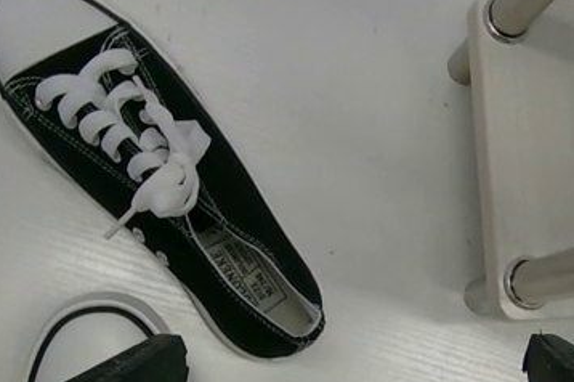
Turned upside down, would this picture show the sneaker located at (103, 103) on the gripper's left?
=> no
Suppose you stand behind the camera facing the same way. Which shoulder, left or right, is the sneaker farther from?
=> right
